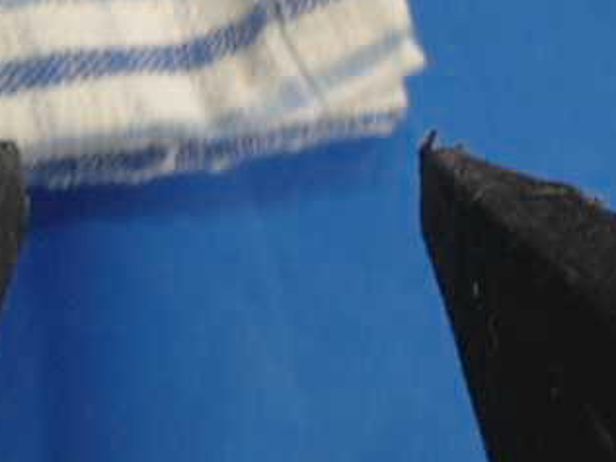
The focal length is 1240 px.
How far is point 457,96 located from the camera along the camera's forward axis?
208mm

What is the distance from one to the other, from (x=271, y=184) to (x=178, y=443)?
0.044 m

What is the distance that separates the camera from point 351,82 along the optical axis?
18.8cm

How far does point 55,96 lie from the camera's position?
0.176m

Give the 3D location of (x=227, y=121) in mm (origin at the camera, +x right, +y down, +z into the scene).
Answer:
(-12, -16, 185)

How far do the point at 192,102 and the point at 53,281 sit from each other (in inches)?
1.43

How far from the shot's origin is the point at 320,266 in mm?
203

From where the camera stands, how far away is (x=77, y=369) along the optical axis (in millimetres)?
192

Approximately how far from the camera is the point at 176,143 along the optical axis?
18.7 cm

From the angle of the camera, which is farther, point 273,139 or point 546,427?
point 273,139

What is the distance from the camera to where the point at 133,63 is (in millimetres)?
181

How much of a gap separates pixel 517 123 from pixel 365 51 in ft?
0.116

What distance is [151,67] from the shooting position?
18.2 cm

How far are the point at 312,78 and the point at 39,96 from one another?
0.134 ft

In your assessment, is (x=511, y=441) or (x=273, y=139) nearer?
(x=511, y=441)

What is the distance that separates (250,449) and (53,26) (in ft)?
0.239

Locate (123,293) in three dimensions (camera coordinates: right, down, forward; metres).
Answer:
(-0.029, 0.010, 0.195)

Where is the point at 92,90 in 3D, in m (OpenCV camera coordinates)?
(-0.031, -0.020, 0.178)

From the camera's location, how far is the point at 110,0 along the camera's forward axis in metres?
0.181
